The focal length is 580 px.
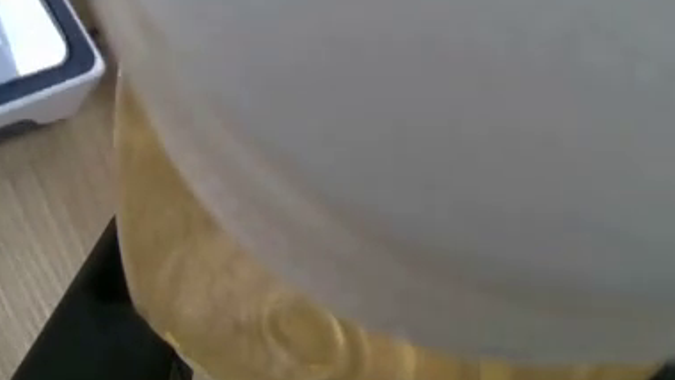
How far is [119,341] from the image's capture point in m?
0.08

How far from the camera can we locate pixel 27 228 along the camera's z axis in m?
0.33

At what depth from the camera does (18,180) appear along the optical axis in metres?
0.33

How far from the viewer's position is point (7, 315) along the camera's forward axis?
0.31 meters

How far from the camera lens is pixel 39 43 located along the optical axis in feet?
0.99

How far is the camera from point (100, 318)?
0.08 metres

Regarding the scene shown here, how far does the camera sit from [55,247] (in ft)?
1.11

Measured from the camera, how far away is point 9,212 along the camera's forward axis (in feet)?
1.06
